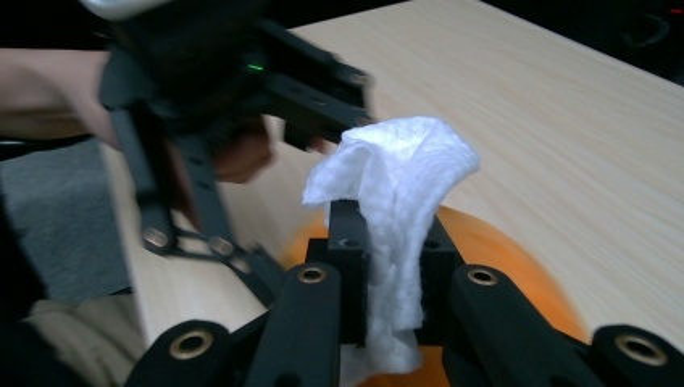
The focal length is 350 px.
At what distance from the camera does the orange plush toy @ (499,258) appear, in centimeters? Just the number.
11.5
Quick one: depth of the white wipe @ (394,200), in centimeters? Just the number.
8.7
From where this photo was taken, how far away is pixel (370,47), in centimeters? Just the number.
46.8
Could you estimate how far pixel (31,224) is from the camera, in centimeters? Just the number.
104.8
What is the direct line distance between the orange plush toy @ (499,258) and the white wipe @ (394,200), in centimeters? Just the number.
5.2
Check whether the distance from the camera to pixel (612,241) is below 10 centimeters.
No.
